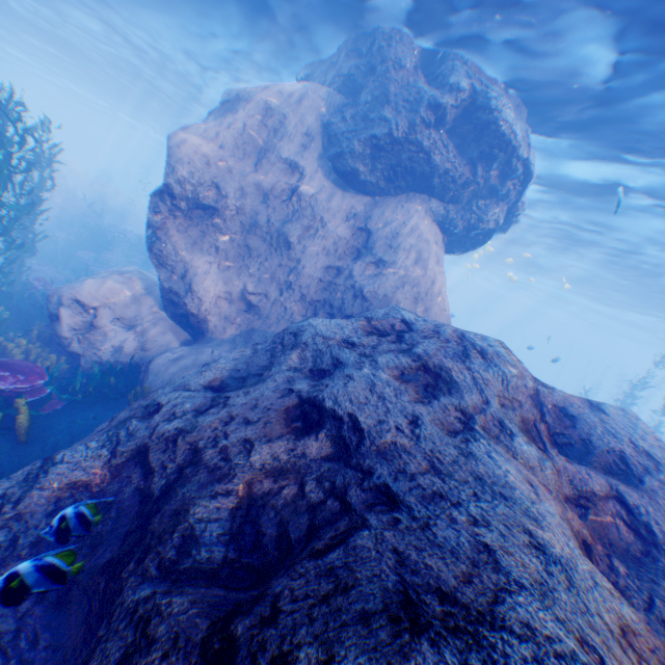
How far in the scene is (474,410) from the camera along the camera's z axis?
454 centimetres

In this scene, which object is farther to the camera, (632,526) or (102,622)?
(632,526)

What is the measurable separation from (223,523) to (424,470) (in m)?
2.19

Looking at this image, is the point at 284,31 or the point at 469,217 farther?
the point at 284,31

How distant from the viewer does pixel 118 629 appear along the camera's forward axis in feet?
8.72

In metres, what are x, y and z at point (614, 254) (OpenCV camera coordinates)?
(17.04, -4.74, 20.08)

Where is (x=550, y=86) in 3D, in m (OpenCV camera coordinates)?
(6.25, -7.06, 9.55)

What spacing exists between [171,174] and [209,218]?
1362mm

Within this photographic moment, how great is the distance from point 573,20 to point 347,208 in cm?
649

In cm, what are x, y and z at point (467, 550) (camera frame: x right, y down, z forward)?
(106, 171, 261)

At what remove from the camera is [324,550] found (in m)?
2.82

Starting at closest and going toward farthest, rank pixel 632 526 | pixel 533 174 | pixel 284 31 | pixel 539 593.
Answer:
1. pixel 539 593
2. pixel 632 526
3. pixel 533 174
4. pixel 284 31

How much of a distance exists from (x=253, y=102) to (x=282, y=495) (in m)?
10.9

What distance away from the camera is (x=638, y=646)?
240 cm

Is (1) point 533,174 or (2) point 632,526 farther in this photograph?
(1) point 533,174

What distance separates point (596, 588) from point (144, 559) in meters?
3.93

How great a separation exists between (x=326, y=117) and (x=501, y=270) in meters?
36.5

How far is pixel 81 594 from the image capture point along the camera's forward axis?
11.4 feet

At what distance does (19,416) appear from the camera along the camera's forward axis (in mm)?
5445

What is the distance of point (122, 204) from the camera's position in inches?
1291

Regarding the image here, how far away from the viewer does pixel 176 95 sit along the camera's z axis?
982 inches

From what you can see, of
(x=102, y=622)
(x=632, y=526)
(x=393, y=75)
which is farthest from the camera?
(x=393, y=75)

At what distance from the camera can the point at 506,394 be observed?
4973 millimetres
